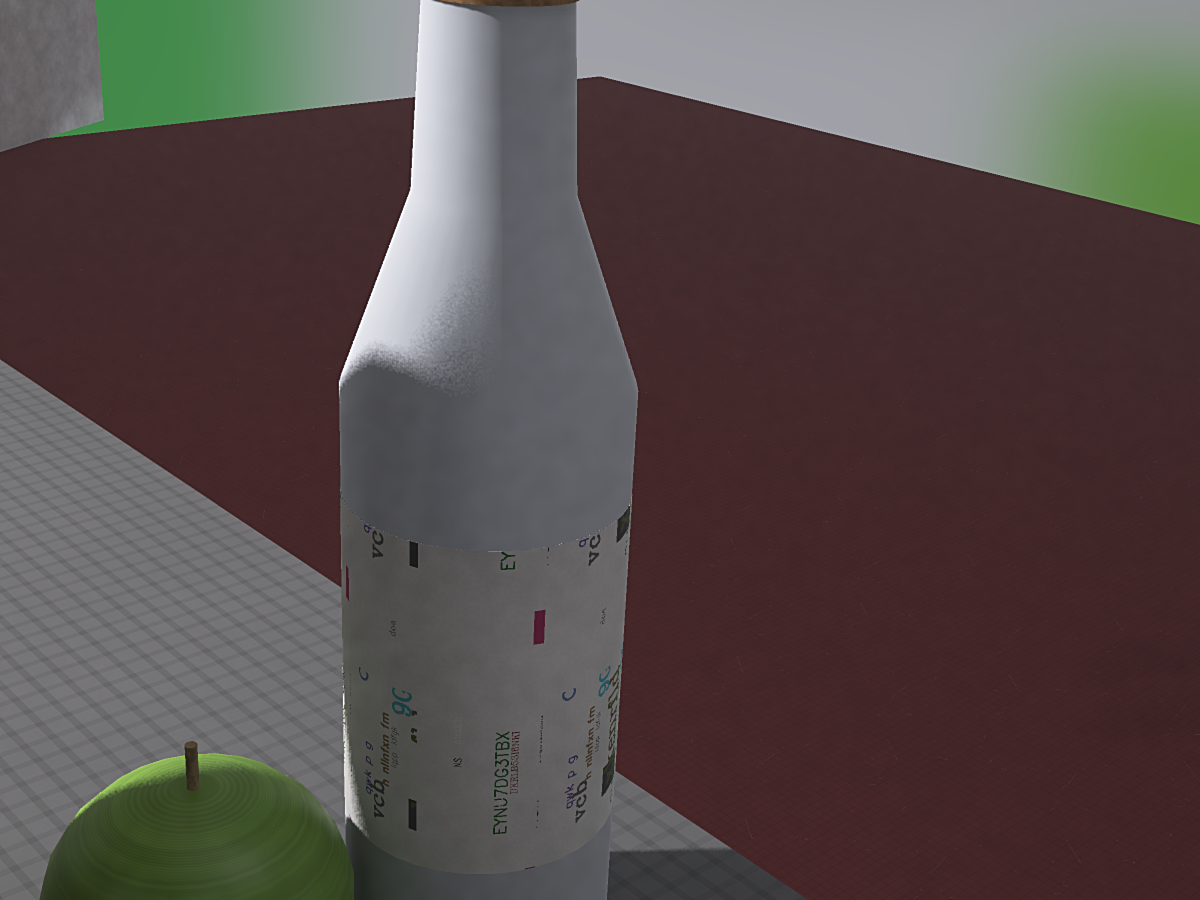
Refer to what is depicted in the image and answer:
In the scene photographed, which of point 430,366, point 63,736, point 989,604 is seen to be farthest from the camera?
point 989,604

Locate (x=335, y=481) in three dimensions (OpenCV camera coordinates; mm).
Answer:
(-445, 53, 2744)

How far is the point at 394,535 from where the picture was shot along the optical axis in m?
0.315

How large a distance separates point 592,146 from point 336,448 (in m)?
2.573

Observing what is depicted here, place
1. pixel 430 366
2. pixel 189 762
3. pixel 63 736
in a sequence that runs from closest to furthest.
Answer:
pixel 430 366 < pixel 189 762 < pixel 63 736

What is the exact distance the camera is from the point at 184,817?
0.322 m

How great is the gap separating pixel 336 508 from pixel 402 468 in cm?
237.3

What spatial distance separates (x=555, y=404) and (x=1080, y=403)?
3117mm

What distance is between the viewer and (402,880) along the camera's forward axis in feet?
1.132

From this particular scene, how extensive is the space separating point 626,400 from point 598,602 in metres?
0.042

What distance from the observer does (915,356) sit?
3481 mm

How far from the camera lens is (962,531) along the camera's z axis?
268.3 centimetres

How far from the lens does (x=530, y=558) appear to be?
313 mm

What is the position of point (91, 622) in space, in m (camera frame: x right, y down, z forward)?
(-0.158, 0.054, 0.508)

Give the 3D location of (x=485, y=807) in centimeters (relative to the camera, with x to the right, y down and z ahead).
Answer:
(-2.3, 7.3, 33.3)

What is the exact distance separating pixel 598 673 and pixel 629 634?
1988mm

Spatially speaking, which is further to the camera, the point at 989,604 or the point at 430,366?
the point at 989,604

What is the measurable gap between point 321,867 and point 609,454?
103 mm

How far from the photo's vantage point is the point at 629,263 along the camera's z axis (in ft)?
13.192

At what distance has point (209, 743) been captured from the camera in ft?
1.476

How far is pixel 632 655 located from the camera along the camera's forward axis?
2.258 meters

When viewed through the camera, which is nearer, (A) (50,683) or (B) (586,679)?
(B) (586,679)

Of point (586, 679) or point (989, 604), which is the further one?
point (989, 604)
